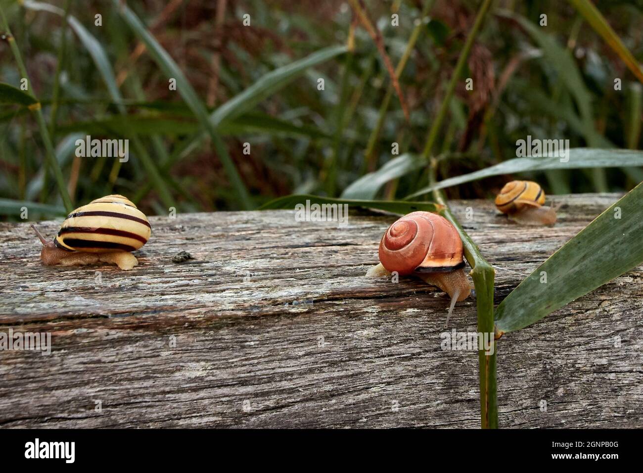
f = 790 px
### What is the direct line distance between the orange spiral shell at (x=421, y=244) and the yellow shell with dark bands at (x=104, y=226)? No need to be exact. Reply in plain English.
The orange spiral shell at (x=421, y=244) and the yellow shell with dark bands at (x=104, y=226) are 7 centimeters apart.

### What is the direct line distance between the broad green leaf at (x=354, y=203) and pixel (x=244, y=344)? No need to be exact. Reply in plain English.
The broad green leaf at (x=354, y=203) and pixel (x=244, y=344) are 7 centimeters apart.

### What is the direct line distance between pixel (x=239, y=346) and the green plant stem at (x=482, y=310)? No need to be exact. Reply in plain English.
Pixel (x=239, y=346) and the green plant stem at (x=482, y=310) are 5 centimeters apart.

